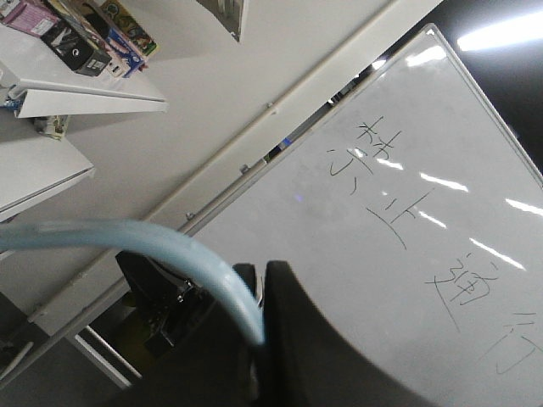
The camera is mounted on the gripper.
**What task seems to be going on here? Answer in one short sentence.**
The task isn't clear from this view.

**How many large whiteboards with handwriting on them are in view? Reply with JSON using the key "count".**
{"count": 1}

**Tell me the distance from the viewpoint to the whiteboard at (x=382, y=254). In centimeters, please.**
110.2 cm or so.

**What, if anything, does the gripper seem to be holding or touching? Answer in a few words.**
Possibly a curved, pale blue strip

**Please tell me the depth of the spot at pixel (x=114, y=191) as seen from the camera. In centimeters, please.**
Looks like 131.1 cm.

